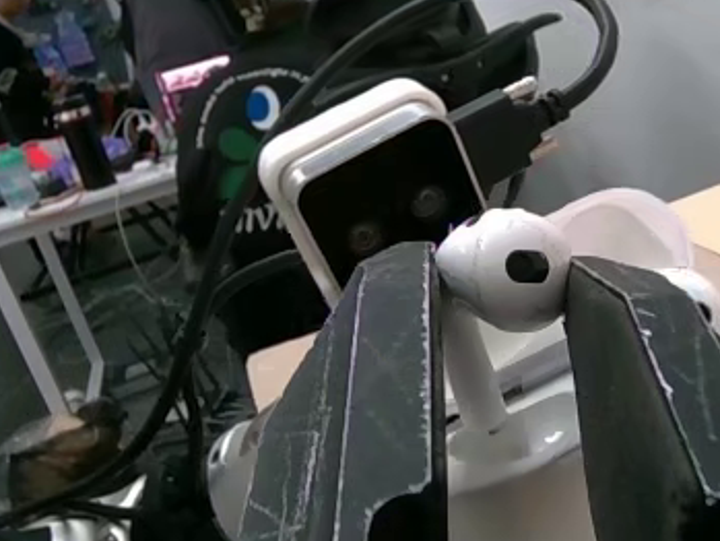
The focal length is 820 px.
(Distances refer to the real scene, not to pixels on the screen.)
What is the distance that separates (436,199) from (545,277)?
0.094 metres

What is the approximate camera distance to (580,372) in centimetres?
9.2

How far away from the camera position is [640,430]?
0.223 feet

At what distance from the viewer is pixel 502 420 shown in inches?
6.35

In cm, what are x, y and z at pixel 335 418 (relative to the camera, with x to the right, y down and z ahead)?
(-0.2, 1.1, 6.5)

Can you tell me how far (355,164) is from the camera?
0.601 ft

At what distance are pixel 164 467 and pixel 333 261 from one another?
0.168 m

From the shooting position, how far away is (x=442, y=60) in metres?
1.079

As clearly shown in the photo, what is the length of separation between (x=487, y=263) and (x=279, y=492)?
0.043 meters

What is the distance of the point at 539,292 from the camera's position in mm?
95

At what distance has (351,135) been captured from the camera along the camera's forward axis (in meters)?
0.186

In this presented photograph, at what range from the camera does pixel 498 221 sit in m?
0.099

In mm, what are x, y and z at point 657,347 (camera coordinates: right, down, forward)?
(26, 7, 69)

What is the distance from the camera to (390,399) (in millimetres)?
65

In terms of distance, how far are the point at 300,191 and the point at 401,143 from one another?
0.025 meters

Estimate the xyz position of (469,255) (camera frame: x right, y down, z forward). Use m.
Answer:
(0.014, -0.002, 0.101)
